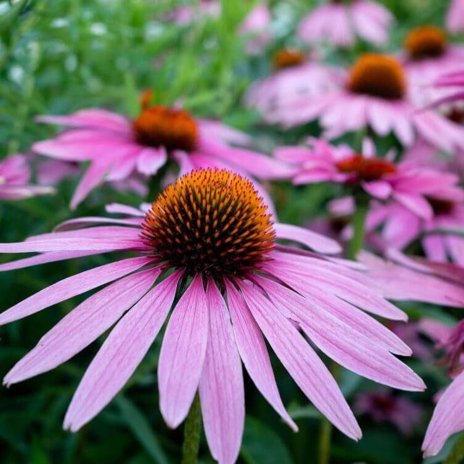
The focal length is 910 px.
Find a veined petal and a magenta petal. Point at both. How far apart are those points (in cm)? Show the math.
Veined petal: pixel (301, 362), depth ≈ 22.1 cm
Magenta petal: pixel (343, 341), depth ≈ 22.7 cm
Gap in the image plane ≈ 1.2 cm
Depth gap = 22.7 − 22.1 = 0.6 cm
Total distance = √(gap in the image plane² + depth gap²) = √(1.2² + 0.6²) = 1.3 cm
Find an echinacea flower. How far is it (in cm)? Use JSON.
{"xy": [149, 146], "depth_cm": 35.9}
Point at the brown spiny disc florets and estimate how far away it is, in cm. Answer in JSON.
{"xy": [209, 224], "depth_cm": 26.2}
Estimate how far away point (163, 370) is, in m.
0.208
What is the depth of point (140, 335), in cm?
21.8
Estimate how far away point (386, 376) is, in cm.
22.0
